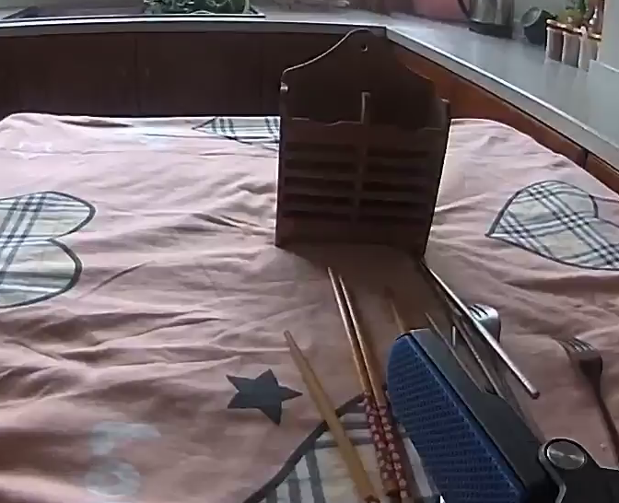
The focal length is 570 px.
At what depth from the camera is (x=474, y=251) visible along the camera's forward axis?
530 mm

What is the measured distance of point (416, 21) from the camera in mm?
1745

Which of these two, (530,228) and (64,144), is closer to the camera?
(530,228)

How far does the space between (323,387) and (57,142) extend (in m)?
0.511

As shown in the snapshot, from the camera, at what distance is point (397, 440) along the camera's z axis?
1.051 ft

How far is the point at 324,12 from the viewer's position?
1671 mm

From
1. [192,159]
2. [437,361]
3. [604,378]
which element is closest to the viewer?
[437,361]

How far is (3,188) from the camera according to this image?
1.755 ft

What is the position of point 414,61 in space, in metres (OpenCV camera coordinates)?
(0.283, -0.466, 1.382)

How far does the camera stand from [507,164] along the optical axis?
73.5 cm

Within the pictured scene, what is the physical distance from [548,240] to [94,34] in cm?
129.6

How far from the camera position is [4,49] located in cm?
133.4

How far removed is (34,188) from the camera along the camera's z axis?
54.4cm

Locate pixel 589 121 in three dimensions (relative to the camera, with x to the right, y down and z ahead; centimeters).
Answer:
(45.0, -17.8, 79.8)

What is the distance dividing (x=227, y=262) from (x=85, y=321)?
13.7 cm

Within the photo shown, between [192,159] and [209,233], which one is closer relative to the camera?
[209,233]

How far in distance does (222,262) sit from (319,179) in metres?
0.107

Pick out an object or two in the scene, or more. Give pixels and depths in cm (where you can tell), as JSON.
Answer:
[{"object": "chopsticks", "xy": [383, 437], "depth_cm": 32.1}, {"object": "sink", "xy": [132, 10]}]
